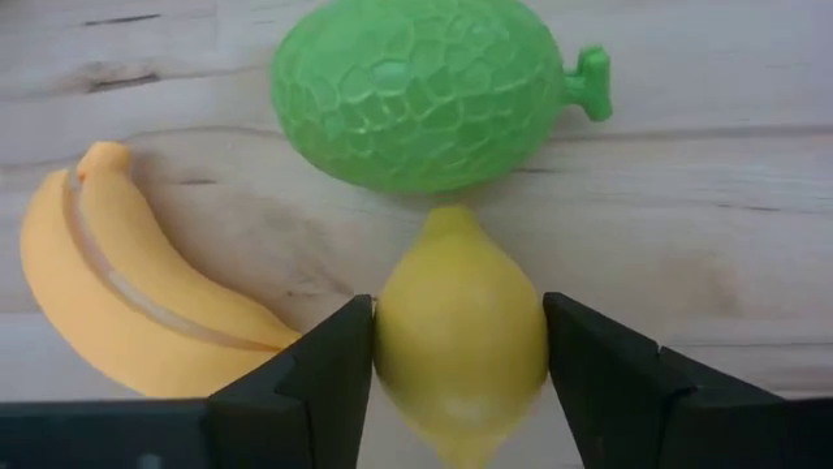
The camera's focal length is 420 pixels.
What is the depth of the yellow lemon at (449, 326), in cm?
9.4
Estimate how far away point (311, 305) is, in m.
0.134
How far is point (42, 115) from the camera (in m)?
0.147
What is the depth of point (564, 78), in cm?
9.6
